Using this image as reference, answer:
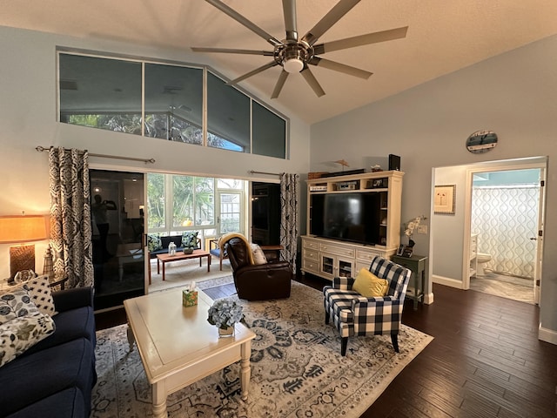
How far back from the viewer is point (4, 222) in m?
2.38

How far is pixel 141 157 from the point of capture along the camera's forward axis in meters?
3.47

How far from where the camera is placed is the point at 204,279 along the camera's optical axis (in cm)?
464

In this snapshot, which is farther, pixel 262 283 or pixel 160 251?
pixel 160 251

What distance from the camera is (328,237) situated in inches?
178

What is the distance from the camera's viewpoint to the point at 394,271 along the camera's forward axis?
2535 mm

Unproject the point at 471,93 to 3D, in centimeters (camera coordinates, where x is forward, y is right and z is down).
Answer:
(304, 253, -151)

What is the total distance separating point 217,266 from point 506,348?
5040 mm

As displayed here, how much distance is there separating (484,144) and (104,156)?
4996 mm

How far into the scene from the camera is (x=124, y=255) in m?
3.49

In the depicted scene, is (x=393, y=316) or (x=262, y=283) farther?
(x=262, y=283)

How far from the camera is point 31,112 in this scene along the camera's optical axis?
2.79 m

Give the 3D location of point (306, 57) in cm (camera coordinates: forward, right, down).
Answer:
(197, 24, -128)

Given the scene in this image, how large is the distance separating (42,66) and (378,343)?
16.8 feet

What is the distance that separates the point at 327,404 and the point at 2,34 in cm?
504

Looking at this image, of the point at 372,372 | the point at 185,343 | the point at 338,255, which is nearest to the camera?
the point at 185,343

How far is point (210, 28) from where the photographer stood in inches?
114

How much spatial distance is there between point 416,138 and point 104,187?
468 centimetres

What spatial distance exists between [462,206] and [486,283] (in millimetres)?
1596

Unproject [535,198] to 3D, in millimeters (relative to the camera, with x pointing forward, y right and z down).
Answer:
(4402, 4882, -190)

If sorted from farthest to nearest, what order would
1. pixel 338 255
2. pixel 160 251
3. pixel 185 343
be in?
pixel 160 251, pixel 338 255, pixel 185 343

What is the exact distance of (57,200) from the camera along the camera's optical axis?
9.37 feet

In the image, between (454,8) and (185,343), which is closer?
(185,343)
